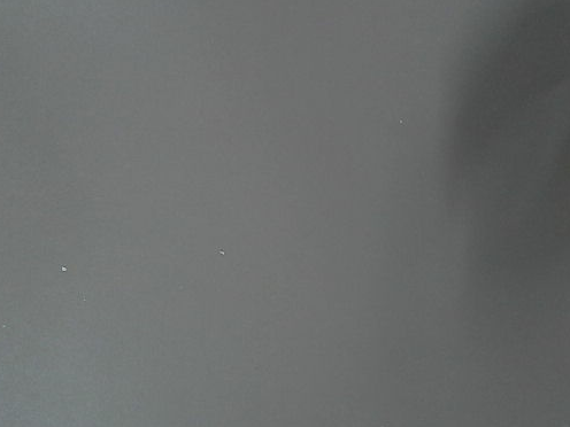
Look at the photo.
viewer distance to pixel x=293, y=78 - 0.36m.
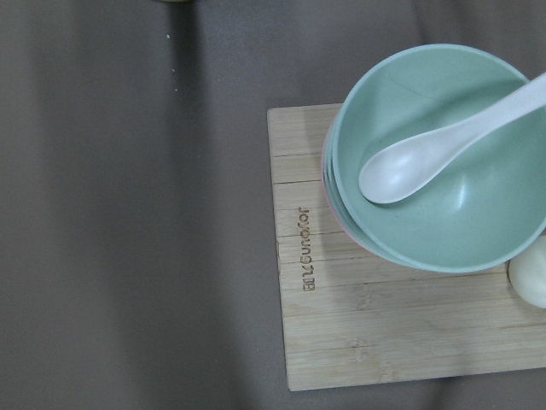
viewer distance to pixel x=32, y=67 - 0.34m.
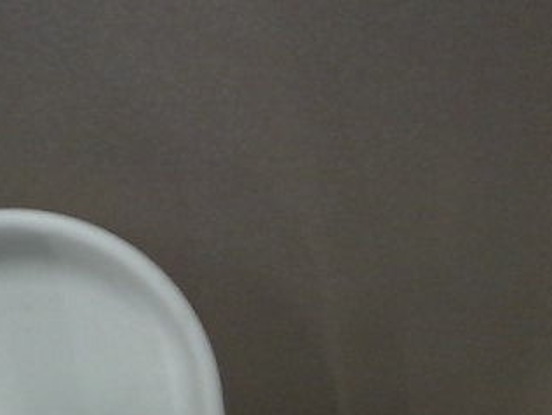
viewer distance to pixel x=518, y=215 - 0.15m.
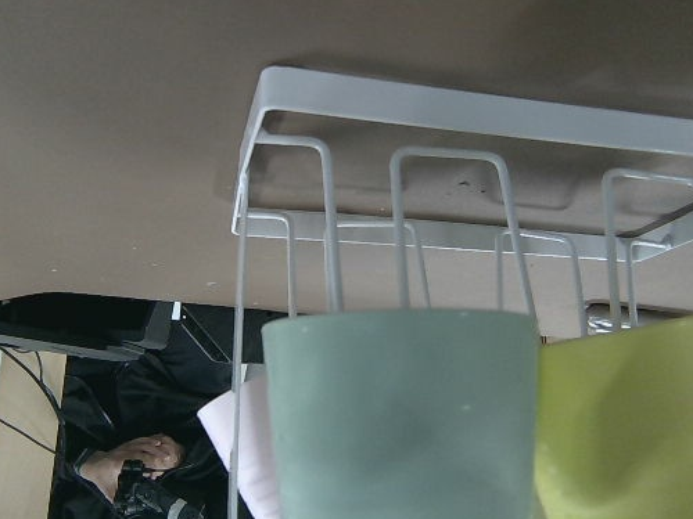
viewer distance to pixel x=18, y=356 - 1.00m.
